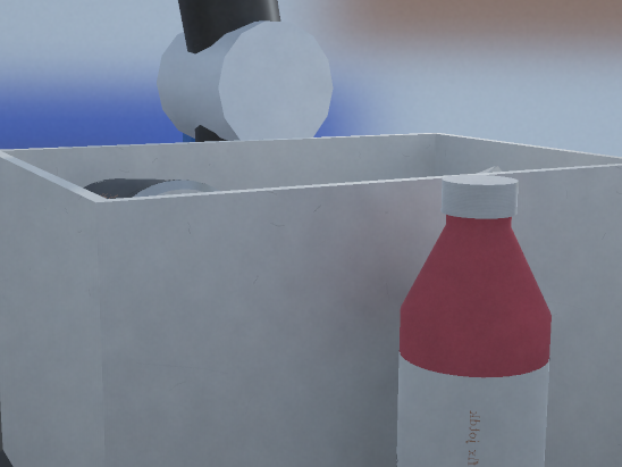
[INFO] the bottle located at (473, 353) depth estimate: 35 cm
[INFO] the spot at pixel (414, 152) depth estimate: 64 cm
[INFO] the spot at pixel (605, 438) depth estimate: 50 cm
